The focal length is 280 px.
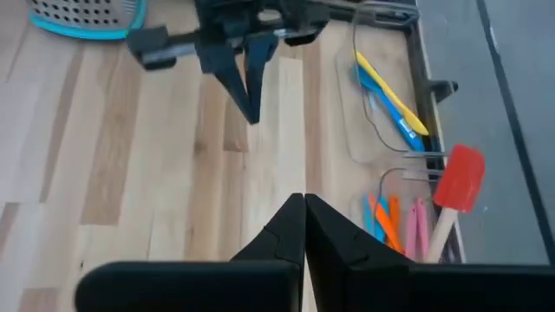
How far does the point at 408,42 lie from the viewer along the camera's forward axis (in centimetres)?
58.1

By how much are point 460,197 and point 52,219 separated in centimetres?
53.2

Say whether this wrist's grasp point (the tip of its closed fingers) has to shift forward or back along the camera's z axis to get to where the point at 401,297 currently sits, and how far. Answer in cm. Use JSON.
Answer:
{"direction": "back", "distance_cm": 7.2}

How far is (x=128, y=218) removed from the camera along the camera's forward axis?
0.38 m

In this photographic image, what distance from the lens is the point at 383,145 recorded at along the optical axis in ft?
1.62

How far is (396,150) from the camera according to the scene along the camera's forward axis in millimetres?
496

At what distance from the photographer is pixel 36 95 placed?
1.307 ft

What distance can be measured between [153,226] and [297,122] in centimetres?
26.8

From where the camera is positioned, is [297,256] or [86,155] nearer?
[297,256]

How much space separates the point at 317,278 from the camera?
8.0 cm

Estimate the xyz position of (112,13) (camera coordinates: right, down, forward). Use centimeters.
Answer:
(-24.1, -21.1, 40.9)

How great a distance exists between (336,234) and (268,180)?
36.5 cm

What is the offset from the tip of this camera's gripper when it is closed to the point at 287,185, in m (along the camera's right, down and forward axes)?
(0.005, 0.024, 0.328)

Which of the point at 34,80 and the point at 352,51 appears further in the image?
the point at 352,51

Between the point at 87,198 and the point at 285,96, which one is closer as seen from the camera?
the point at 87,198

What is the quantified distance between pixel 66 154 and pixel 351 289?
44.8 cm

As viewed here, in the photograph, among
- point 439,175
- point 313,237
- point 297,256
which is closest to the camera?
point 297,256

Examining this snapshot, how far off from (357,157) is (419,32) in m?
0.31

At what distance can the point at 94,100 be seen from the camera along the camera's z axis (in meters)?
0.41

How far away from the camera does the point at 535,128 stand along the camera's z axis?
41.4 centimetres

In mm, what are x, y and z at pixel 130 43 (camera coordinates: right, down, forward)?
(-119, -92, 228)

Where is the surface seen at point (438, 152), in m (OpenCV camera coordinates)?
(0.285, -0.010, 0.498)

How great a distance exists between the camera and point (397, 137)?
50.5 centimetres

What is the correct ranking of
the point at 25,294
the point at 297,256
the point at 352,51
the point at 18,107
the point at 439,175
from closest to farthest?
the point at 297,256 → the point at 25,294 → the point at 18,107 → the point at 439,175 → the point at 352,51

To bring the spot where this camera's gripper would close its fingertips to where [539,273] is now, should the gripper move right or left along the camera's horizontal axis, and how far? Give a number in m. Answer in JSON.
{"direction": "right", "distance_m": 0.022}

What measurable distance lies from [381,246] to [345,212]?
39.4 cm

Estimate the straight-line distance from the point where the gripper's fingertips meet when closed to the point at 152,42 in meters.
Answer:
0.20
